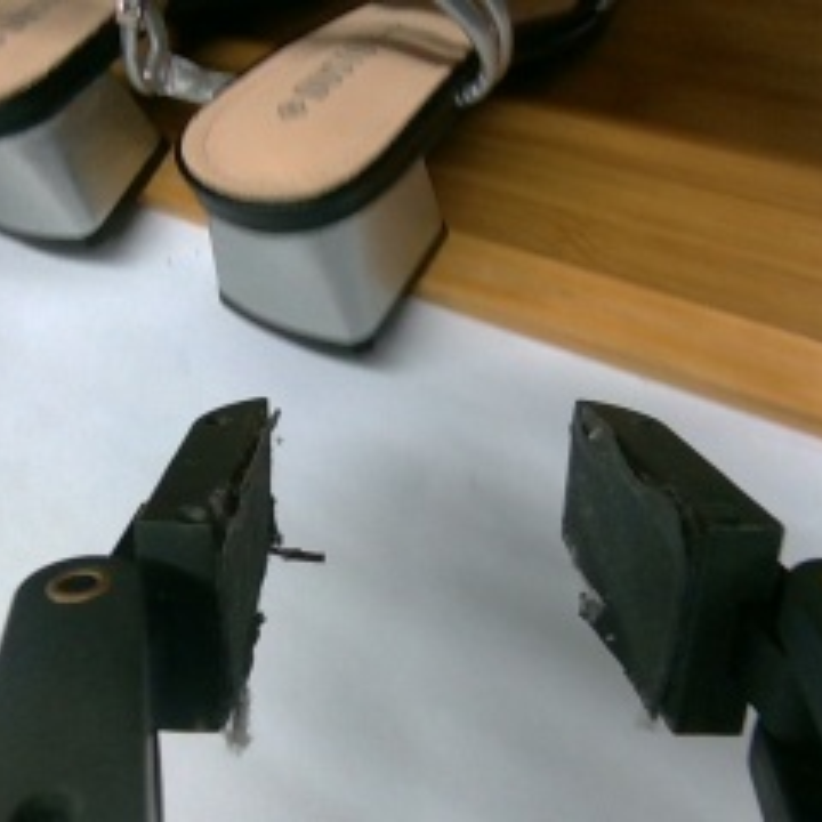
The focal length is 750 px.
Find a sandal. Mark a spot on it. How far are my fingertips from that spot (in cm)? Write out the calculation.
Where the fingertips would meet: pixel (413, 453), depth ≈ 11.2 cm
Sandal: pixel (303, 145), depth ≈ 16.7 cm
Ahead = object depth - fingertip depth = 16.7 - 11.2 = 5.5 cm
Right of the fingertips ≈ -2.0 cm
Down from the fingertips ≈ -6.6 cm
Straight-line distance = sqrt(ahead^2 + right^2 + down^2) = sqrt(5.5^2 + (-2.0)^2 + (-6.6)^2) = 8.8 cm
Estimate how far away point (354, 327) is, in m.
0.189
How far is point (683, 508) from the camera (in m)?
0.073
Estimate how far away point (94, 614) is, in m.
0.065
